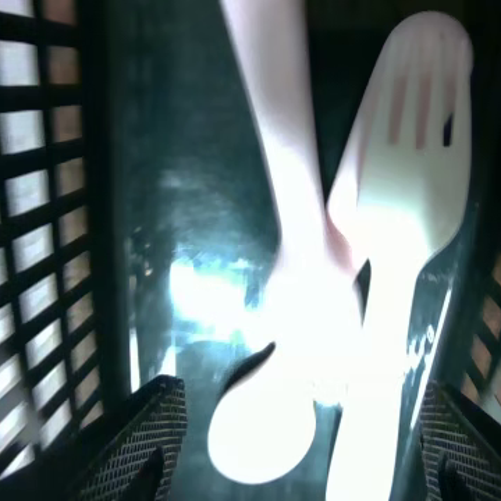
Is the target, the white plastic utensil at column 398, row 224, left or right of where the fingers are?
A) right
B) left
A)
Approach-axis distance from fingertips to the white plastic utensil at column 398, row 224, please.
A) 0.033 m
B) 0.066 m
A)
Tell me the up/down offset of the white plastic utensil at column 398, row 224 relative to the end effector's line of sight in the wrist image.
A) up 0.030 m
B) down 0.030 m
A)
